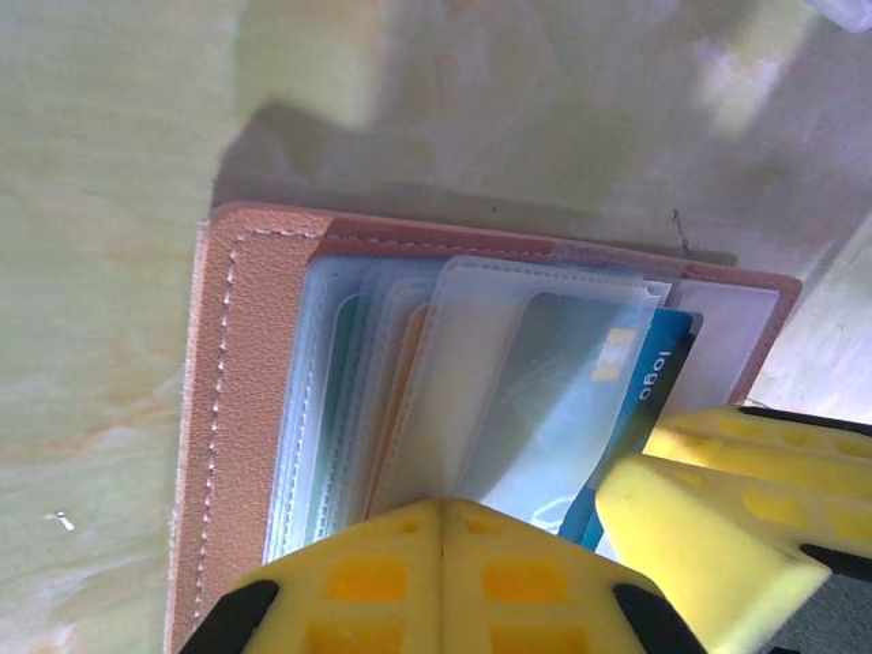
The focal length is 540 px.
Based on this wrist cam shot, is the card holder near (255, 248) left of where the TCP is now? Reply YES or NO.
YES

